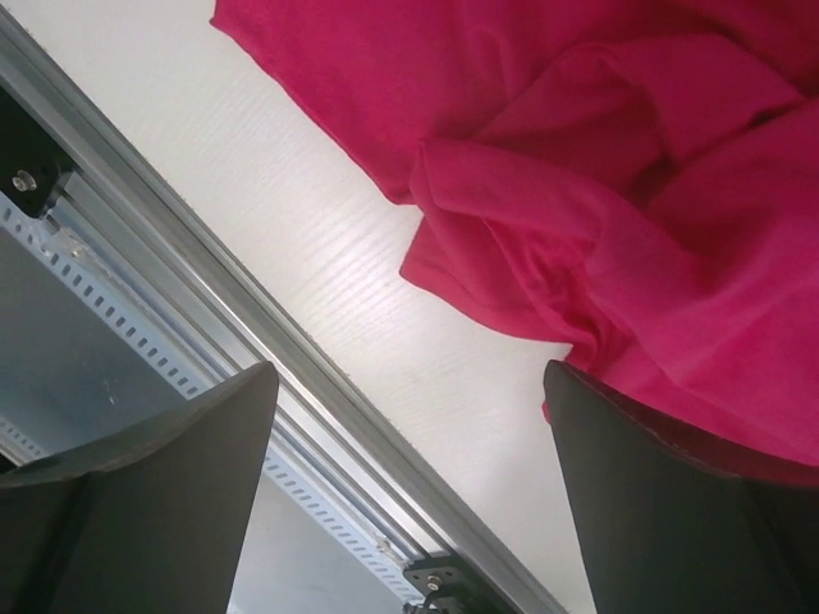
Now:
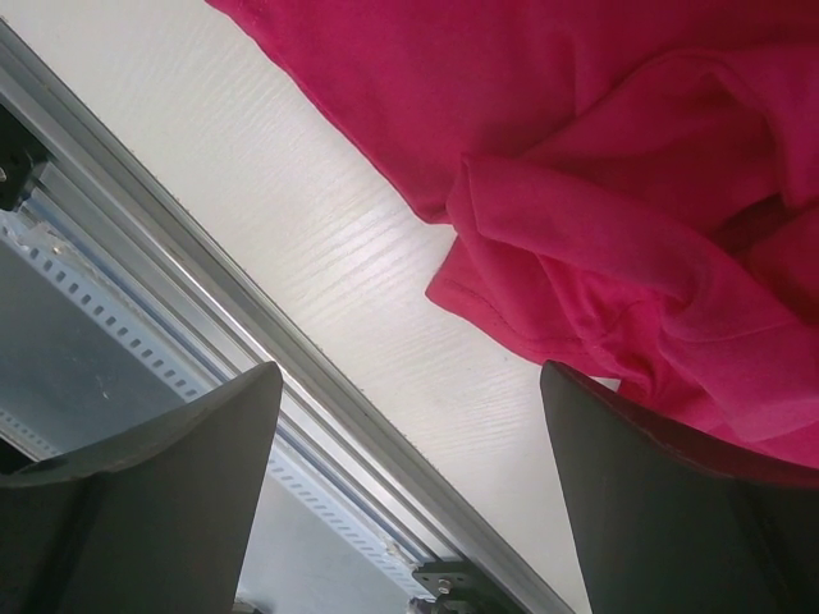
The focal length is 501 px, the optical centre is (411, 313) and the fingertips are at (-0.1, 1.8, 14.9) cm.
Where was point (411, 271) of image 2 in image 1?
[386, 252]
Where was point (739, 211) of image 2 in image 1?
[638, 172]
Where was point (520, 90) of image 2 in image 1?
[462, 85]
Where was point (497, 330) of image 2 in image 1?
[462, 302]
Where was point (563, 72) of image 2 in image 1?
[494, 68]
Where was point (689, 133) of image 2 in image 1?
[593, 111]
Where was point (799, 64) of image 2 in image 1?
[665, 51]
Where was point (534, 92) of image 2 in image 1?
[473, 86]
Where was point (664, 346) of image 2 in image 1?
[590, 288]
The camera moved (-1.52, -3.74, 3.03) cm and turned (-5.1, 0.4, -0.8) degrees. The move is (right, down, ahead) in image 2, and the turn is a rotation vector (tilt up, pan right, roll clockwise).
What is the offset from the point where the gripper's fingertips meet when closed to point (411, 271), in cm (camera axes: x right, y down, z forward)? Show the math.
Same point in image 1: (386, 252)
Lens distortion: small
Corrected for the turn = (386, 252) rotated by (5.1, -0.4, 0.8) degrees = (383, 206)
Shift in y = 206 - 271 = -65 px
Pixels from centre = 206 - 313 = -107 px
Depth = (focal length * move down - pixels from centre * move ahead) / shift = (501 * (-3.74) - (-107) * 3.03) / (-65) = (-1873.74 - (-324.21)) / (-65) = -1549.53 / (-65) = 23.8 cm
Right of the camera = (x - centre x) * depth / focal length = (411 - 411) * 23.8 / 501 = 0.0 cm
Down from the camera = (y - centre y) * depth / focal length = (271 - 313) * 23.8 / 501 = -2.0 cm
From the fingertips = (right, down, depth) - fingertips = (0.0, -2.0, 23.8) - (-0.1, 1.8, 14.9) = (0.1, -3.8, 8.9) cm
Would closing now pinch that exact spot? no
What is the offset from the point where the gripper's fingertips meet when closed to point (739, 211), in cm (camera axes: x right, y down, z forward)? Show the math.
Same point in image 1: (638, 172)
Lens distortion: small
Corrected for the turn = (638, 172) rotated by (5.1, -0.4, 0.8) degrees = (643, 126)
Shift in x = 643 - 739 = -96 px
Pixels from centre = 643 - 411 = 232 px
Depth = (focal length * move right - pixels from centre * move ahead) / shift = (501 * (-1.52) - 232 * 3.03) / (-96) = (-761.52 - 702.96) / (-96) = -1464.48 / (-96) = 15.3 cm
Right of the camera = (x - centre x) * depth / focal length = (739 - 411) * 15.3 / 501 = 10.0 cm
Down from the camera = (y - centre y) * depth / focal length = (211 - 313) * 15.3 / 501 = -3.1 cm
From the fingertips = (right, down, depth) - fingertips = (10.0, -3.1, 15.3) - (-0.1, 1.8, 14.9) = (10.1, -4.9, 0.4) cm
Would closing now pinch that exact spot? no
